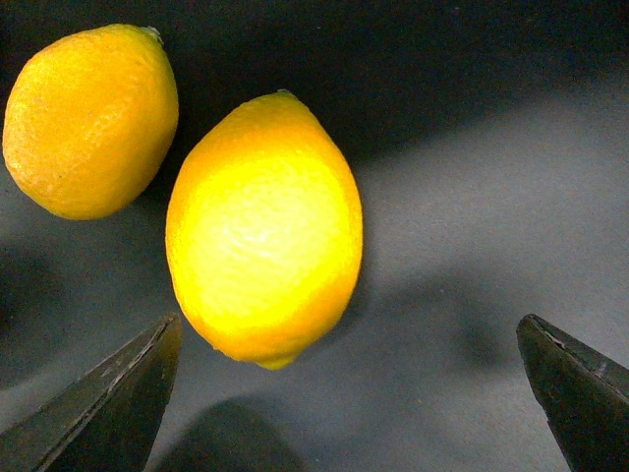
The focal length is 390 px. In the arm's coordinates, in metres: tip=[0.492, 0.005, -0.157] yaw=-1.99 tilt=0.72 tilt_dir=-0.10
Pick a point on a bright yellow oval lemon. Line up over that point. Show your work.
Bright yellow oval lemon: pixel (262, 227)
Spot straight below the gripper: (373, 318)
Gap right in the image ≈ -0.020 m
Gap up in the image ≈ 0.026 m
Image right, in the arm's axes = (cos(yaw), sin(yaw)) = (cos(-1.99), sin(-1.99)) = (-0.407, -0.913)
Image up, in the arm's axes = (-sin(yaw), cos(yaw)) = (0.913, -0.407)
Move = gap right * image right + gap up * image up = -0.020 * (-0.407, -0.913) + 0.026 * (0.913, -0.407) = (0.032, 0.008) m
Target = tip + move = (0.492, 0.005) + (0.032, 0.008) = (0.524, 0.013) m
Distance to move = sqrt(0.032^2 + 0.008^2) = 0.033 m
Already lined up (within 0.02 m)? 0.033 >= 0.02, so no
